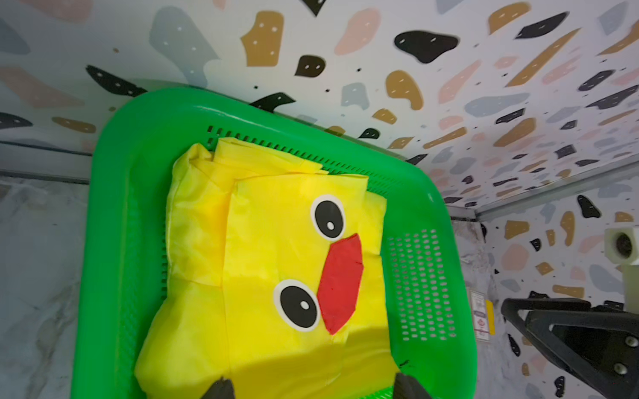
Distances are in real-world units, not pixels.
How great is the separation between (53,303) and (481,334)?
598 mm

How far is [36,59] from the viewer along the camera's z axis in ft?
0.545

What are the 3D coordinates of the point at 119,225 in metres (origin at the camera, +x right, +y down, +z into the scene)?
(-0.108, 0.013, 0.153)

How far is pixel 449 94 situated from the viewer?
0.270 metres

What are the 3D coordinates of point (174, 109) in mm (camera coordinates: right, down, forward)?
(-94, -54, 191)

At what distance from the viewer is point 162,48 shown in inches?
6.77

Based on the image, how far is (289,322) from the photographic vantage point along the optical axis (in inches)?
10.01

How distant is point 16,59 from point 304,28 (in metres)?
0.160

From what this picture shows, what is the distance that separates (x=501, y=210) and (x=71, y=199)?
2.483 ft

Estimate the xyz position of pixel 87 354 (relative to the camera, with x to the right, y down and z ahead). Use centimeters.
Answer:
(-11.1, 6.9, 13.0)

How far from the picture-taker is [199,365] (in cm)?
20.1

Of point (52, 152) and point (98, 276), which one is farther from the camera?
point (52, 152)

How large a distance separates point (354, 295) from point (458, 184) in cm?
30.1

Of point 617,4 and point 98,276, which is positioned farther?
point 617,4

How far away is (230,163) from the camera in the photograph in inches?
9.24

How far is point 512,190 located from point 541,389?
1.317 feet

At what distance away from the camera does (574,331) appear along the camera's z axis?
229 mm

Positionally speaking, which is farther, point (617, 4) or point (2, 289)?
point (617, 4)

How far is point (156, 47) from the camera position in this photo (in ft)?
0.562

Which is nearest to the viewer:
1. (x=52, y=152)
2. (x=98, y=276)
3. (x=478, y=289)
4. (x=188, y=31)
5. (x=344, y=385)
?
(x=98, y=276)

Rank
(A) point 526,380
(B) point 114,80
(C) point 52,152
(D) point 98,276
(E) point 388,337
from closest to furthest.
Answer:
(D) point 98,276
(B) point 114,80
(C) point 52,152
(E) point 388,337
(A) point 526,380

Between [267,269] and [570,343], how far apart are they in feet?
0.851

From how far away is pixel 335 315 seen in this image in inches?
11.36
